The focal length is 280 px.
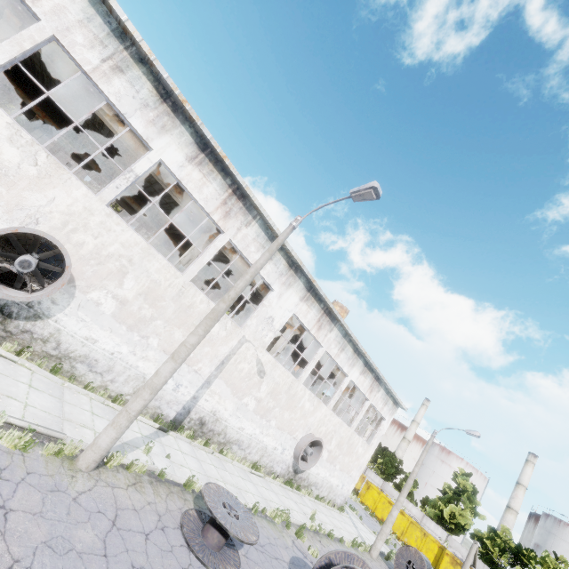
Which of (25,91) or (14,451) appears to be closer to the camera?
(14,451)

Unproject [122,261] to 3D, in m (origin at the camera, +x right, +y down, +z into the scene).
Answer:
(-6.00, -0.84, 10.52)

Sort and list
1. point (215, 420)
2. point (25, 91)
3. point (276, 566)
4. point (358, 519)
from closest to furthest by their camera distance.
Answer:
point (276, 566) < point (215, 420) < point (25, 91) < point (358, 519)

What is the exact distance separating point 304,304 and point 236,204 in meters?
6.87

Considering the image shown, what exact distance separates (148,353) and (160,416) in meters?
3.08

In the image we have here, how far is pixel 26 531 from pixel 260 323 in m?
10.8

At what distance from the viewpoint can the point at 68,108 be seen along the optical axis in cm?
1981

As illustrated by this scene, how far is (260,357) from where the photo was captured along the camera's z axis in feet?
50.2

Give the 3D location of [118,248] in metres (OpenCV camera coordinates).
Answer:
(-6.04, -1.31, 10.37)

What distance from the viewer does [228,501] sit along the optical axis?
27.9 ft

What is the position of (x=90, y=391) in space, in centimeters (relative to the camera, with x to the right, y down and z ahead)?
(-703, 388, 1030)

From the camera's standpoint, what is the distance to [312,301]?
1683cm

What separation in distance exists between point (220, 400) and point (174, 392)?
97.3 inches

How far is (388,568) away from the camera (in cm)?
1836

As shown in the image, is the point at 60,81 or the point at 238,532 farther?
the point at 60,81

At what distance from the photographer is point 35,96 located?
835 inches

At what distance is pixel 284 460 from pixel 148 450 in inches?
437

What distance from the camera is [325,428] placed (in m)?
20.0

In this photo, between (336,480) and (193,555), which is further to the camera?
(336,480)

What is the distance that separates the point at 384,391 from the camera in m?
23.9

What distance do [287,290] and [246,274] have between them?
699 cm

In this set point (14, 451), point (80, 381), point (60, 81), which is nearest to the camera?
point (14, 451)

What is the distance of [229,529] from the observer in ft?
23.7
